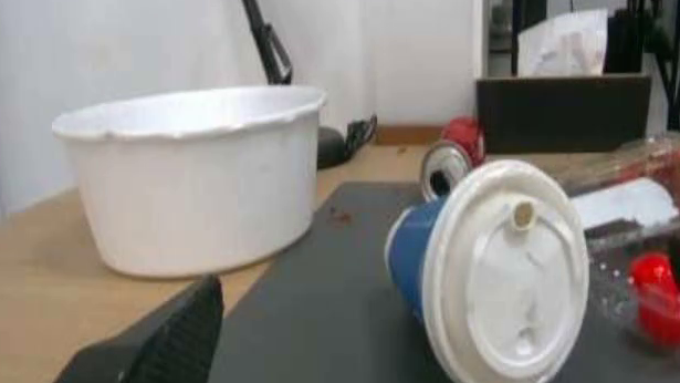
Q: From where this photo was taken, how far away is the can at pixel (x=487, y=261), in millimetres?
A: Around 247 millimetres.
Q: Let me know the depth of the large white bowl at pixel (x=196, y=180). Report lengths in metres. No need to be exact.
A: Roughly 0.39 metres from the viewpoint.
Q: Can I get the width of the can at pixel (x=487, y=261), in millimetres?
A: Something like 87 millimetres.
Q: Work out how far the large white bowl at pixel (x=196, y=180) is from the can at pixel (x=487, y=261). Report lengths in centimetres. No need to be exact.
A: Roughly 24 centimetres in a straight line.
